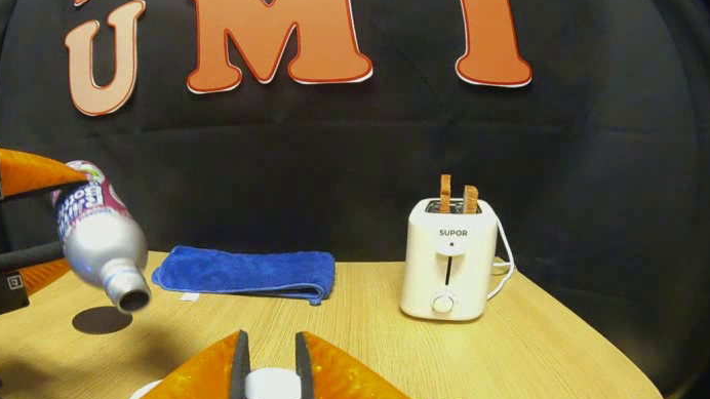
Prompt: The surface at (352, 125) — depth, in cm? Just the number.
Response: 54.5

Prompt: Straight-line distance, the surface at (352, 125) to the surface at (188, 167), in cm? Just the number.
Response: 33.5

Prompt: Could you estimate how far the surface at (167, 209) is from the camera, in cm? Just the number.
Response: 61.1

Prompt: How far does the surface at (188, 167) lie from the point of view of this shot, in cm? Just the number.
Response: 58.2

